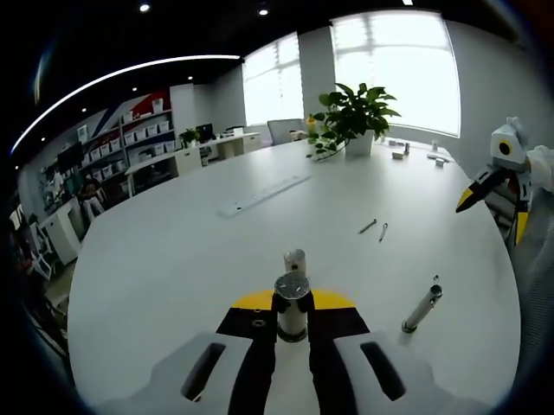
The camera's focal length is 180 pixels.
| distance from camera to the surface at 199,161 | 2.48 m |
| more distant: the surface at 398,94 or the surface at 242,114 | The surface at 242,114 |
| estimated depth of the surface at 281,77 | 2.74 m |
